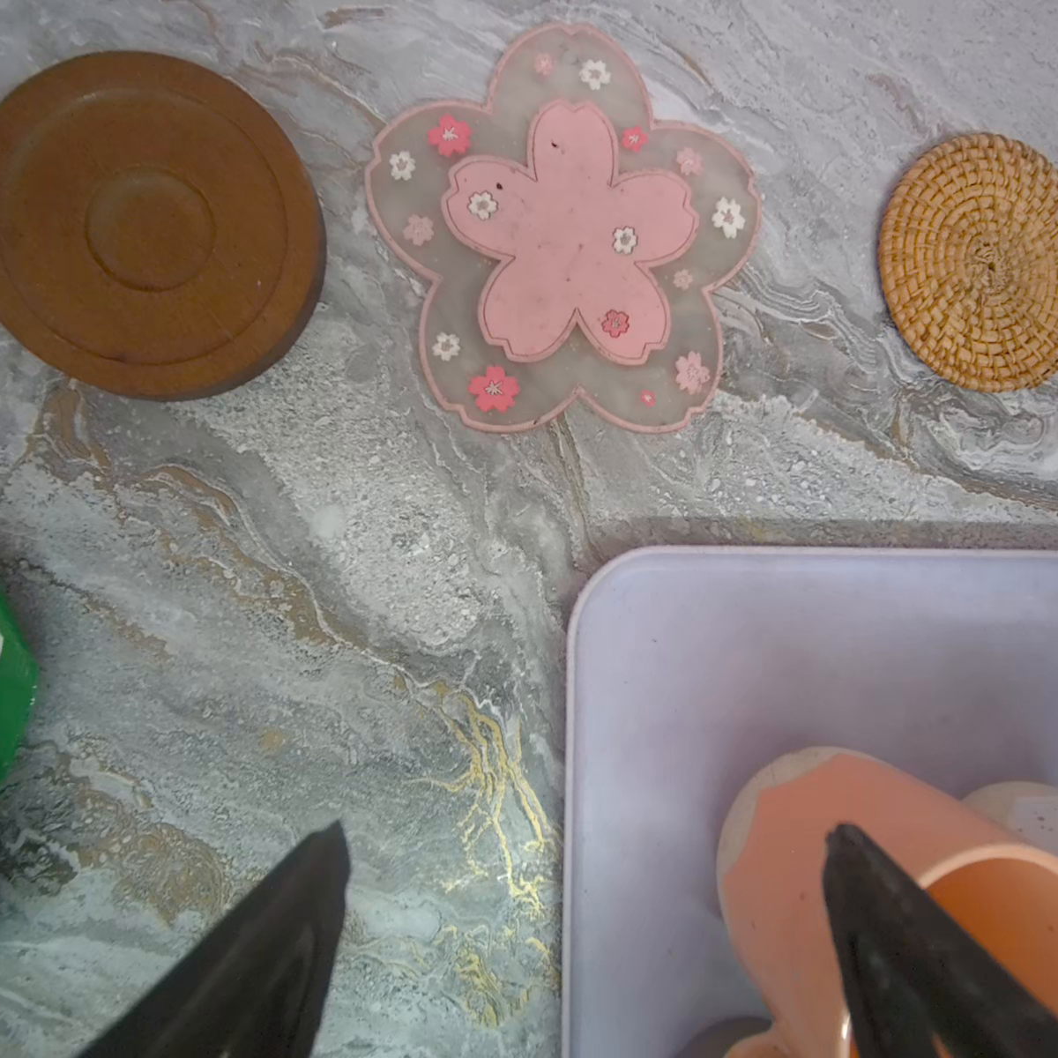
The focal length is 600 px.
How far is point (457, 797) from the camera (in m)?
0.225
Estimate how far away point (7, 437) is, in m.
0.201
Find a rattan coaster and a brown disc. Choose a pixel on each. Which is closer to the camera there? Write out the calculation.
Rattan coaster: pixel (983, 229), depth ≈ 26.3 cm
Brown disc: pixel (143, 218), depth ≈ 20.3 cm
Comparison: 20.3 < 26.3
Closer to the camera: brown disc
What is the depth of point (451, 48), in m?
0.230
